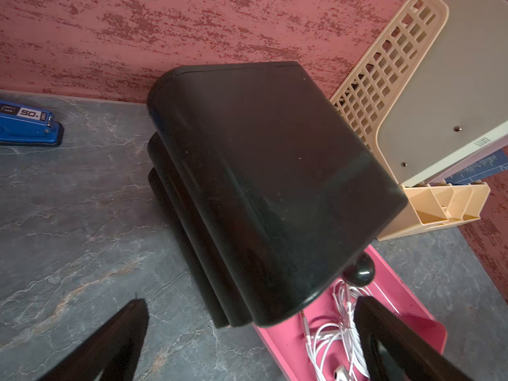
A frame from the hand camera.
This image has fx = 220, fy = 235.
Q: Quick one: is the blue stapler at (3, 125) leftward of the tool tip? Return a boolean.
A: true
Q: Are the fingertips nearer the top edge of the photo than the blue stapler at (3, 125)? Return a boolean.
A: false
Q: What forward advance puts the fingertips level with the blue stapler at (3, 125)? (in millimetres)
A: approx. 198 millimetres
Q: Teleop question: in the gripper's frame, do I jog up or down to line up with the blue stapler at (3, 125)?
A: up
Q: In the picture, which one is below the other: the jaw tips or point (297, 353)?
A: point (297, 353)
